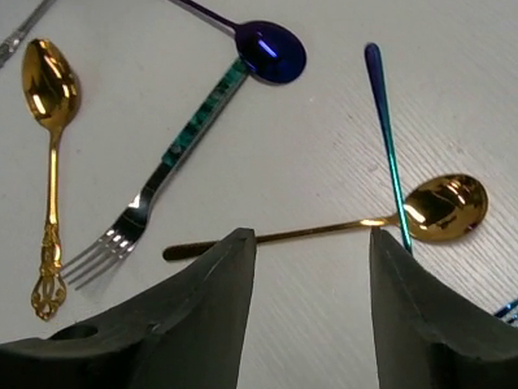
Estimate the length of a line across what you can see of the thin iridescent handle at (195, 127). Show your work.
Physical span: about 8.9 cm
Endpoints: (167, 165), (243, 65)
Span in the image = sqrt((243 - 167)^2 + (165 - 65)^2) = 126 px
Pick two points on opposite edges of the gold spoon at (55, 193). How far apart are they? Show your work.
Physical span: about 19.2 cm
Endpoints: (49, 41), (60, 305)
Span in the image = sqrt((60 - 49)^2 + (305 - 41)^2) = 264 px
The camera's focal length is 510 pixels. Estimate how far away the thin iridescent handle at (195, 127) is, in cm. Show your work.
Distance from the camera = focal length * physical span / span in the image = 510 * 8.9 / 126 = 36.0 cm
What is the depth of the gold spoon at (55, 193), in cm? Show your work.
Distance from the camera = focal length * physical span / span in the image = 510 * 19.2 / 264 = 37.1 cm
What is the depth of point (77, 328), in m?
0.077
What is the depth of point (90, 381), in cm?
5.1
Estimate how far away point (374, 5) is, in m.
0.366
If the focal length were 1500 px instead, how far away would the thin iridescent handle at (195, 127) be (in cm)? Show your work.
Distance from the camera = focal length * physical span / span in the image = 1500 * 8.9 / 126 = 106.0 cm
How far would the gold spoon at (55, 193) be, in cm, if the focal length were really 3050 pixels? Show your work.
Distance from the camera = focal length * physical span / span in the image = 3050 * 19.2 / 264 = 221.8 cm
